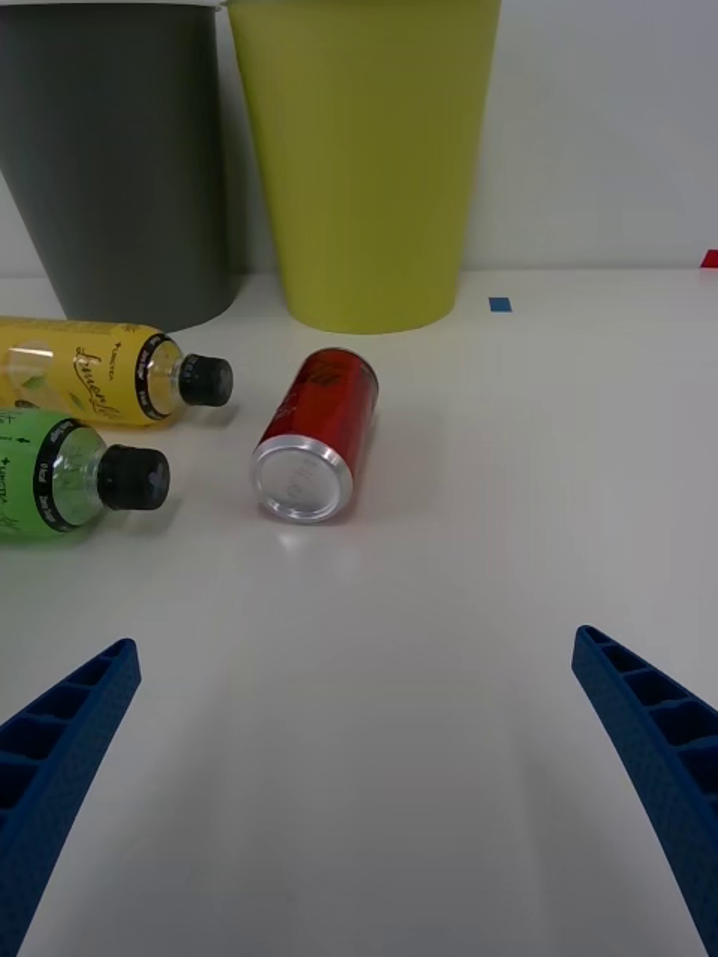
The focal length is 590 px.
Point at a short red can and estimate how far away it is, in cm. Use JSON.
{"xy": [314, 435], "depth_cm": 27.5}
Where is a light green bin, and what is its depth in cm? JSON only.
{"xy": [367, 157], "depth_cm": 40.8}
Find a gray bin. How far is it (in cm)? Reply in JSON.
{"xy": [121, 157], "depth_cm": 42.5}
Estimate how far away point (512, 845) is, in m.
0.179
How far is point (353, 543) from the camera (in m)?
0.291
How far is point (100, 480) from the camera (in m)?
0.274
